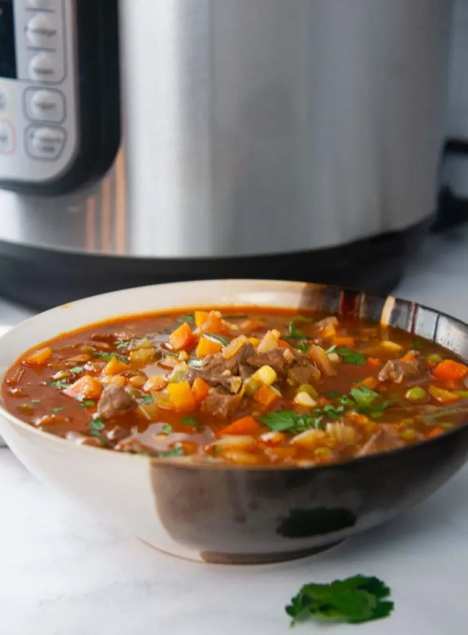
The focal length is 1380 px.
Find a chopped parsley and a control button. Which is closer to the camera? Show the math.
Chopped parsley: pixel (341, 601), depth ≈ 46.2 cm
Control button: pixel (45, 105), depth ≈ 61.6 cm
Comparison: 46.2 < 61.6
Answer: chopped parsley
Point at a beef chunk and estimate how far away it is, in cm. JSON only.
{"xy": [382, 441], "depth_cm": 47.8}
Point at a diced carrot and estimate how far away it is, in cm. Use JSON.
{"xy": [241, 426], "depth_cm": 49.4}
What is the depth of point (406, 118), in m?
0.662
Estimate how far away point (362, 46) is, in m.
0.621
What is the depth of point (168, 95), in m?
0.601
